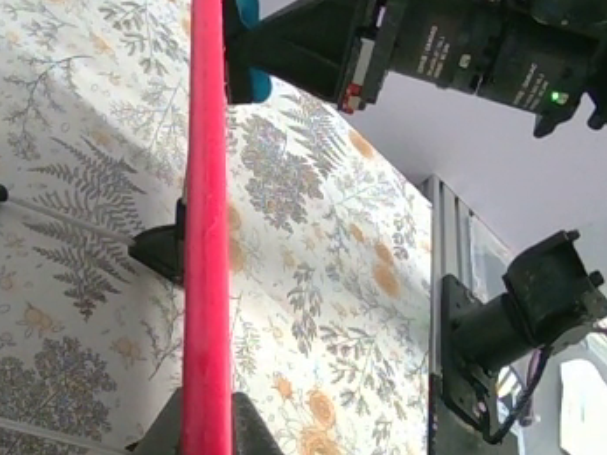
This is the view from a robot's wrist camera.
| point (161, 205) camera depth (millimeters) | 551 |
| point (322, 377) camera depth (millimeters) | 568 |
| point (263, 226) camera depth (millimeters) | 637 |
